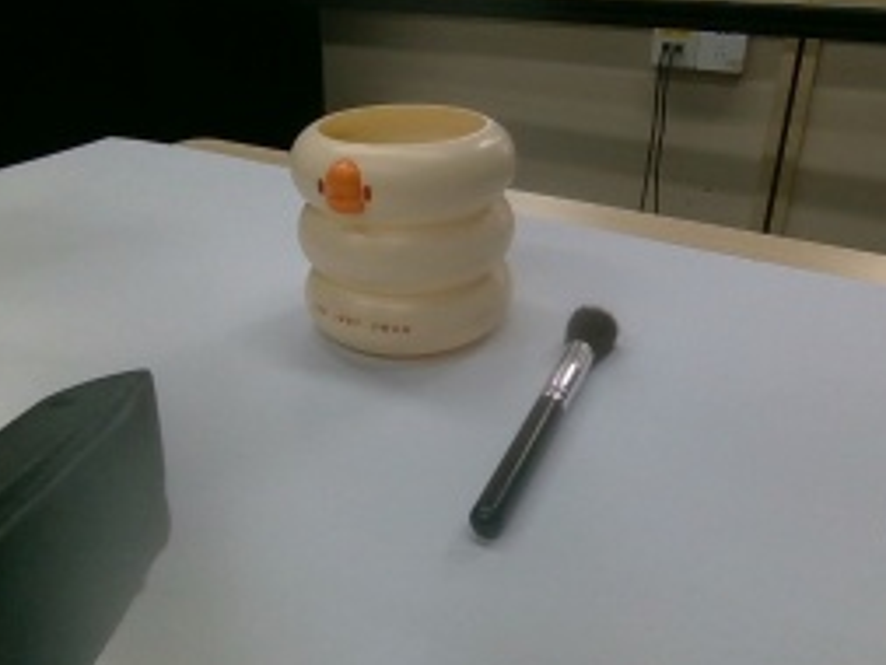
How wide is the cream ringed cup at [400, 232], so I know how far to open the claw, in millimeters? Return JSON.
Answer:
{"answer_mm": 97}
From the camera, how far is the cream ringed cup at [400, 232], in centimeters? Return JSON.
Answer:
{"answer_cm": 32.4}
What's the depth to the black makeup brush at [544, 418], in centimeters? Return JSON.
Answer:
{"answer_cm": 29.9}
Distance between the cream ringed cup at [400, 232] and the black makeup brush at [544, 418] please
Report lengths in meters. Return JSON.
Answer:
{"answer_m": 0.099}
